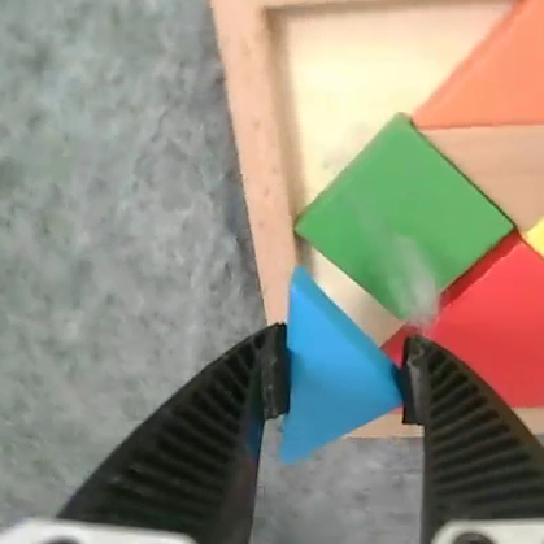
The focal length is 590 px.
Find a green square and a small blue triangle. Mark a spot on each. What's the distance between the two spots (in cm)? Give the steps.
Green square: at (401, 218), depth: about 13.6 cm
Small blue triangle: at (327, 381), depth: about 12.5 cm
Difference across the image: about 3.9 cm
Depth difference = 13.6 - 12.5 = 1.1 cm
Total distance = sqrt(difference across the image^2 + depth difference^2) = sqrt(3.9^2 + 1.1^2) = 4.1 cm
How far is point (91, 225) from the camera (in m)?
0.15
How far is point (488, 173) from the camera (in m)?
0.13
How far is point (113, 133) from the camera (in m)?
0.14
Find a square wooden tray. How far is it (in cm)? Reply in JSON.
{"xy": [244, 116], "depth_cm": 12.8}
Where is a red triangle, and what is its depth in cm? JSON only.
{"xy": [542, 342], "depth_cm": 15.2}
